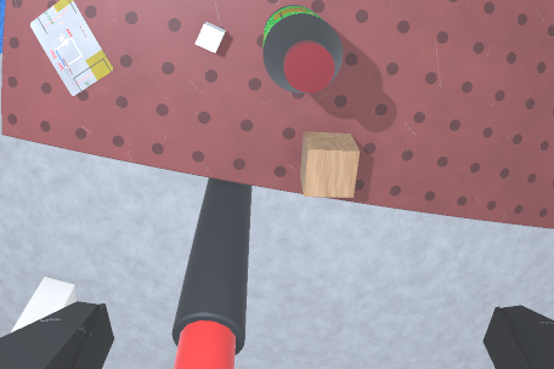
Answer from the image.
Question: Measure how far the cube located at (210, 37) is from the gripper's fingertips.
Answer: 328 mm

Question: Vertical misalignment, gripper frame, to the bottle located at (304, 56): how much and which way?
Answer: 19 mm up

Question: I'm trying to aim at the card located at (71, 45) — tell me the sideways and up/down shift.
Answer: 207 mm left / 13 mm up

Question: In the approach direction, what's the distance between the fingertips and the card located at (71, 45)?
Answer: 334 mm

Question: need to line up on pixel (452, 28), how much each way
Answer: 158 mm right / 27 mm up

